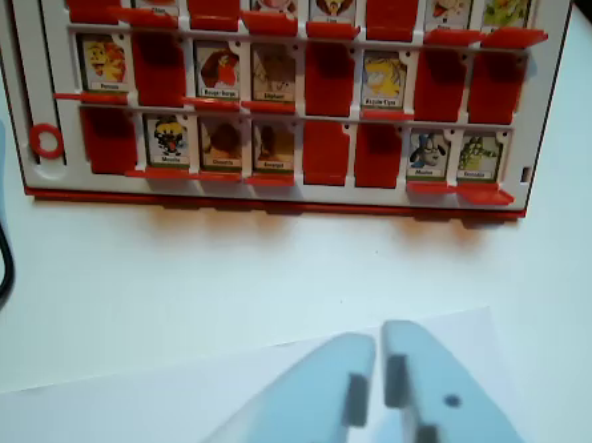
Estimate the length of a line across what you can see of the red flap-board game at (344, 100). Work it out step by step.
Real span ≈ 30.4 cm
Opposite edges: (9, 100), (550, 100)
Apparent span = 550 - 9 = 541 px
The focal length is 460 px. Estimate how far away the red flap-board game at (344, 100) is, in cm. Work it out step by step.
Depth = focal length · real span / apparent span = 460 · 30.4 / 541 = 25.8 cm
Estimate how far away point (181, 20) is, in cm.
24.3
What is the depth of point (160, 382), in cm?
24.8
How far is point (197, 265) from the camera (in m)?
0.277
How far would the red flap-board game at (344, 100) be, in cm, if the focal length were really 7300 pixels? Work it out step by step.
Depth = focal length · real span / apparent span = 7300 · 30.4 / 541 = 410.2 cm
